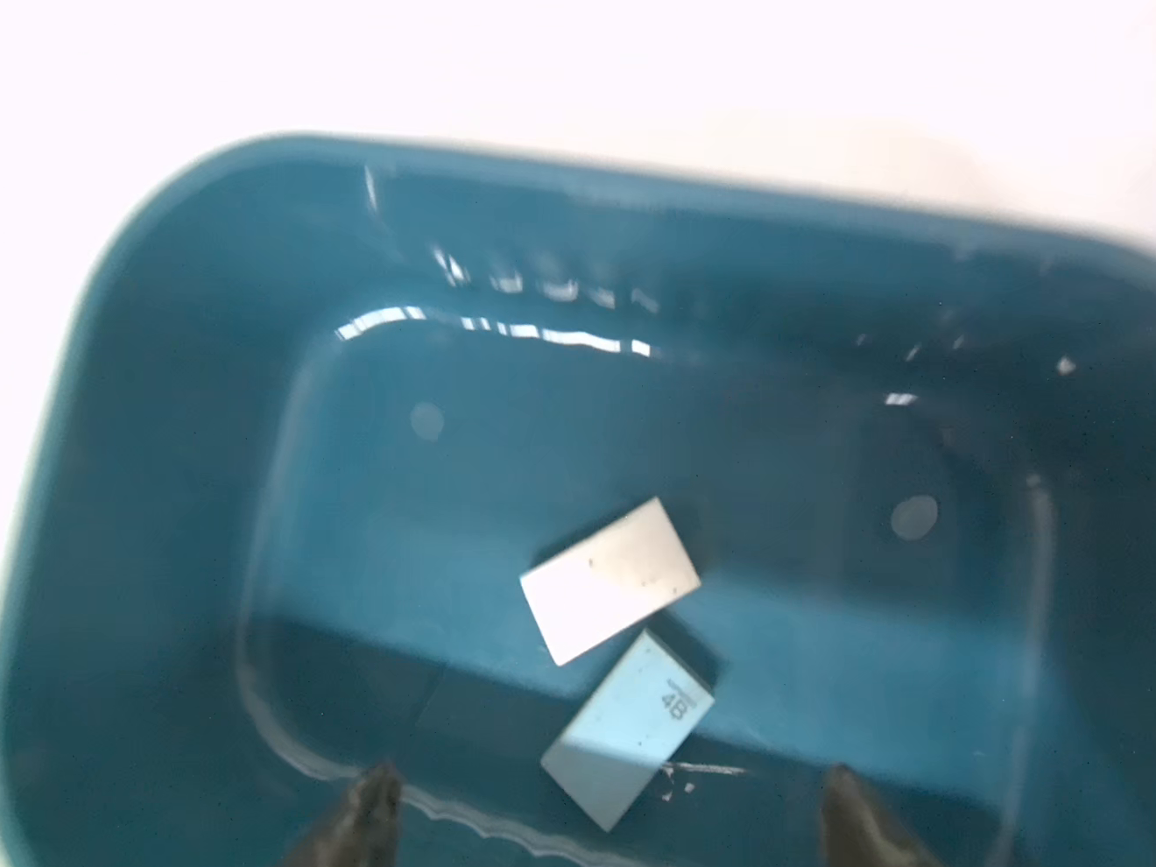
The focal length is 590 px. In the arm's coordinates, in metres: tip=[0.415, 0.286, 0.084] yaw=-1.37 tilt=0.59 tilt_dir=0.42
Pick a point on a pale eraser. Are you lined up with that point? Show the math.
Pale eraser: at (629, 727)
Where the gripper would land: (633, 698)
Offset right in the image ≈ 0.000 m
Offset up in the image ≈ -0.007 m
Image right, in the arm's axes = (cos(yaw), sin(yaw)) = (cos(-1.37), sin(-1.37)) = (0.199, -0.980)
Image up, in the arm's axes = (-sin(yaw), cos(yaw)) = (0.980, 0.199)
Move = offset right × image right + offset up × image up = 0.000 × (0.199, -0.980) + (-0.007) × (0.980, 0.199) = (-0.007, -0.001) m
New position = tip + move = (0.415, 0.286) + (-0.007, -0.001) = (0.408, 0.285) m
Distance to move = √((-0.007)² + (-0.001)²) = 0.007 m
Lined up (within 0.02 m)? 0.007 < 0.02, so yes
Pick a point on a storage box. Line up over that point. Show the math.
Storage box: at (134, 486)
Where the gripper would land: (633, 698)
Offset right in the image ≈ -0.118 m
Offset up in the image ≈ 0.050 m
Image right, in the arm's axes = (cos(yaw), sin(yaw)) = (cos(-1.37), sin(-1.37)) = (0.199, -0.980)
Image up, in the arm's axes = (-sin(yaw), cos(yaw)) = (0.980, 0.199)
Move = offset right × image right + offset up × image up = -0.118 × (0.199, -0.980) + 0.050 × (0.980, 0.199) = (0.026, 0.126) m
New position = tip + move = (0.415, 0.286) + (0.026, 0.126) = (0.441, 0.412) m
Distance to move = √(0.026² + 0.126²) = 0.129 m
Lined up before moving (within 0.02 m)? 0.129 ≥ 0.02, so no
